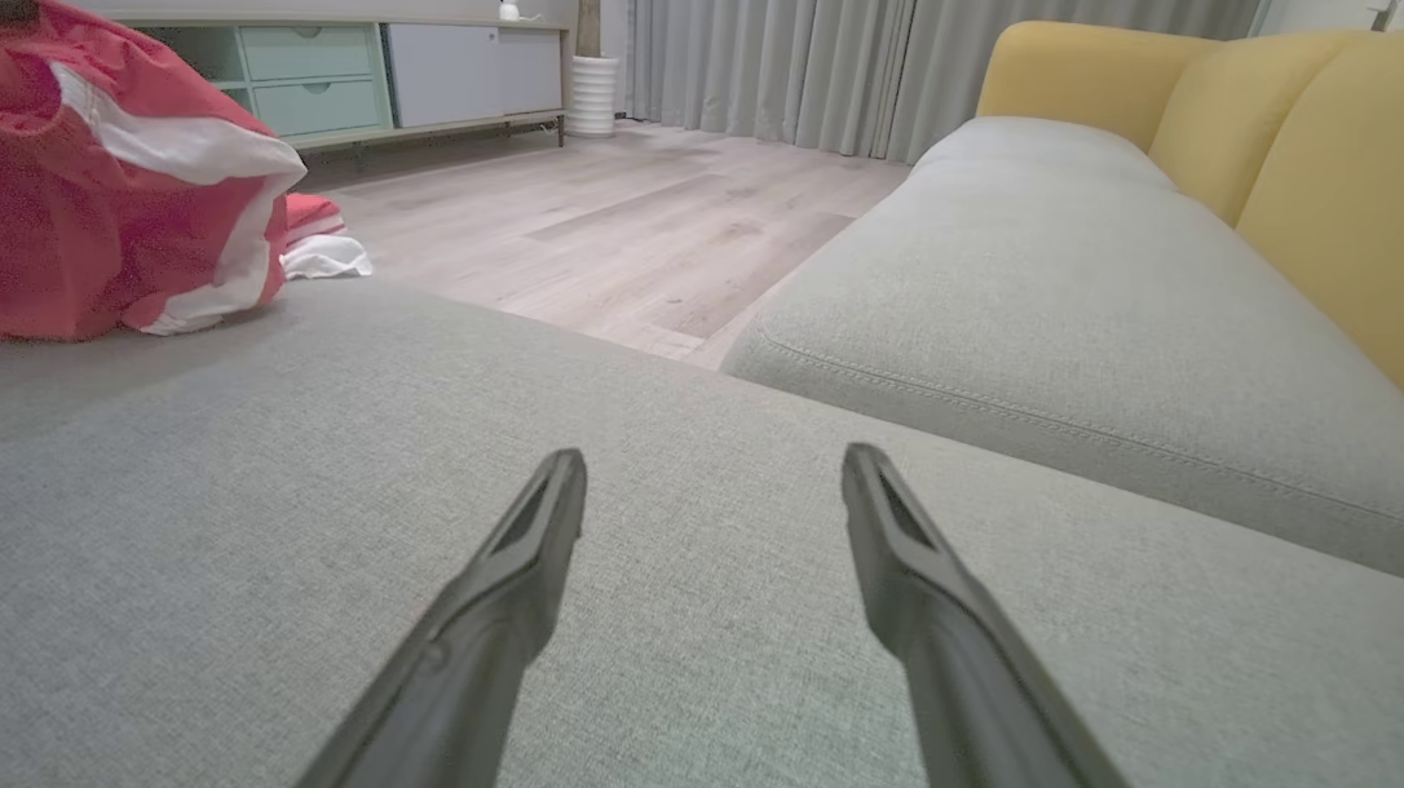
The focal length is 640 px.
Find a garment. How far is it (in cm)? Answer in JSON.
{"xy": [71, 224], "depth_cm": 29.6}
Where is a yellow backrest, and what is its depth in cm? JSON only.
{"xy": [1363, 184], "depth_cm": 76.4}
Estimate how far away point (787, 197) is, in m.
2.44
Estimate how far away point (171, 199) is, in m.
0.32
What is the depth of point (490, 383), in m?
0.33
